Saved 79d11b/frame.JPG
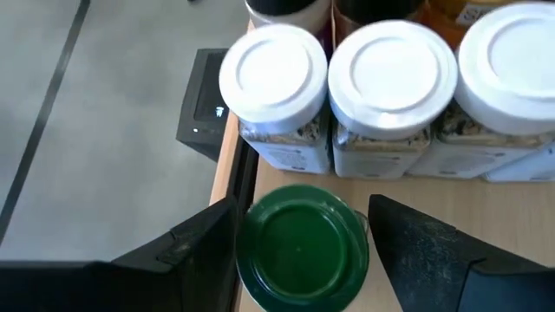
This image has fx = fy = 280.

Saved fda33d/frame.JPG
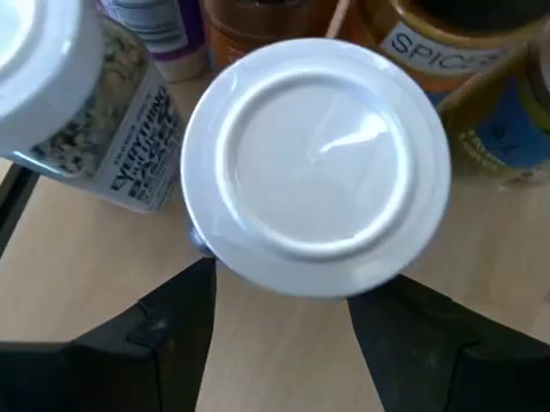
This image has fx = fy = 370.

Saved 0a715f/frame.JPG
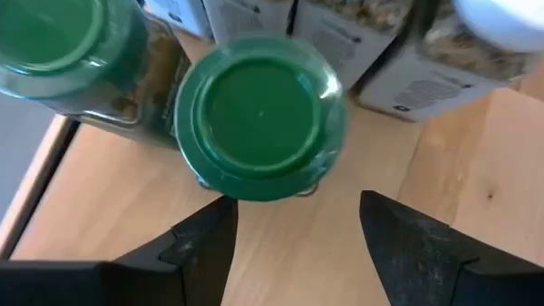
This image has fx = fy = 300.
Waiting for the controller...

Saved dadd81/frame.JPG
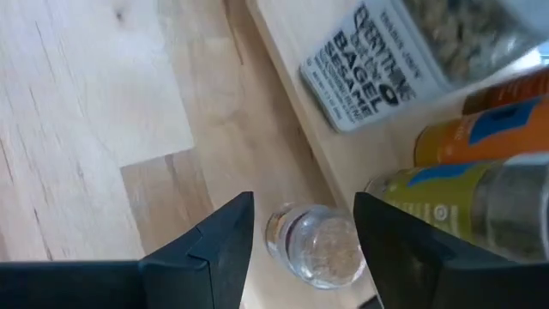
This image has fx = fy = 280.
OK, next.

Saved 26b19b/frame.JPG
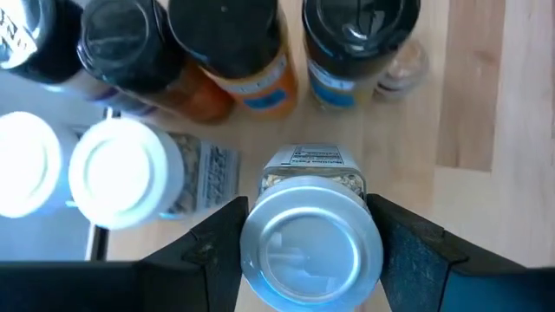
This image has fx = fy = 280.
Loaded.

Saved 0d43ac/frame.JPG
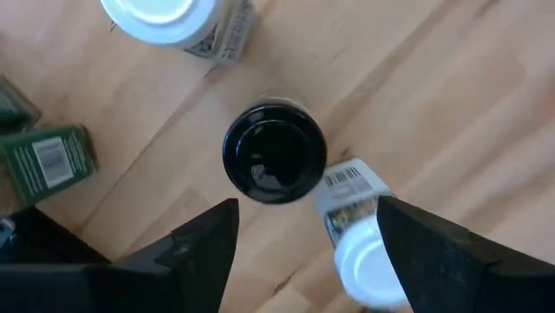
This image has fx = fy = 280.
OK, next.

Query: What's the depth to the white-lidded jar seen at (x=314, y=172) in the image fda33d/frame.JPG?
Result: 0.2 feet
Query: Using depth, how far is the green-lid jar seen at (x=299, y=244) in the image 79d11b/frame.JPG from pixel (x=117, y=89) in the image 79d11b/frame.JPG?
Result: 5.0 feet
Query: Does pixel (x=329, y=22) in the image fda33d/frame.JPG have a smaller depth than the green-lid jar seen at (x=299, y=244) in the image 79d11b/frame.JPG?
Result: Nope
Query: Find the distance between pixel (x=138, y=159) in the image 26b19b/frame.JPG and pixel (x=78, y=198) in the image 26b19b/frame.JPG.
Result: 0.1 feet
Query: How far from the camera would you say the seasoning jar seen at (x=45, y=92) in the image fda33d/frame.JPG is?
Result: 0.2 feet
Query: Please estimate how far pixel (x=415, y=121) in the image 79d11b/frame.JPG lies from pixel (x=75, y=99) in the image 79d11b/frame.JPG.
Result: 5.6 feet
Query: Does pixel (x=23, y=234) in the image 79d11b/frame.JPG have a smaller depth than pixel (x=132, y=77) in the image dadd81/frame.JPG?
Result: Nope
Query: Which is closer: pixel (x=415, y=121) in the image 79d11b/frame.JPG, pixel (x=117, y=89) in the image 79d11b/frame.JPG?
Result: Pixel (x=415, y=121) in the image 79d11b/frame.JPG
